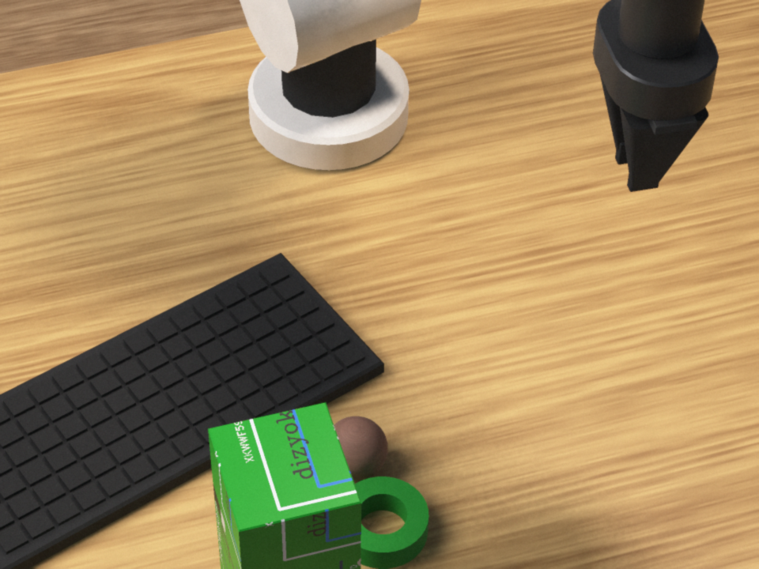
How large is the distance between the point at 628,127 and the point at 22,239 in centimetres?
55.4

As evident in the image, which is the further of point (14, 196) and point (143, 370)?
point (14, 196)

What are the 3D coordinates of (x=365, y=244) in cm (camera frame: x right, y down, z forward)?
(-1.0, -3.0, 139.1)

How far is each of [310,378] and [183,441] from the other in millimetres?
100

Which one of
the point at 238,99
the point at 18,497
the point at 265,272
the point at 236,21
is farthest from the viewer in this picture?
the point at 236,21

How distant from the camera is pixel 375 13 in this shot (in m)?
1.360

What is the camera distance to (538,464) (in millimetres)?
1256

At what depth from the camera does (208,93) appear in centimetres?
150.1

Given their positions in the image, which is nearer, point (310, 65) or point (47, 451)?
point (47, 451)

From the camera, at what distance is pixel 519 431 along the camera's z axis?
50.18 inches

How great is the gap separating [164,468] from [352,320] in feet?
0.623

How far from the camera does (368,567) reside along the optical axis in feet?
3.934

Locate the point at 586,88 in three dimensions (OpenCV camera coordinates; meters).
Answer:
(0.169, -0.160, 1.511)

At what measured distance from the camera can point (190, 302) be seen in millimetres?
1331

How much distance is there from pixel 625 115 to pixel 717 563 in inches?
13.52

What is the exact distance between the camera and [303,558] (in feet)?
3.353

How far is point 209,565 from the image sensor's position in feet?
3.932

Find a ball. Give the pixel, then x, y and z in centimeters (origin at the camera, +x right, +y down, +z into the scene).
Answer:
(362, 446), at (-1.1, 10.6, 121.6)
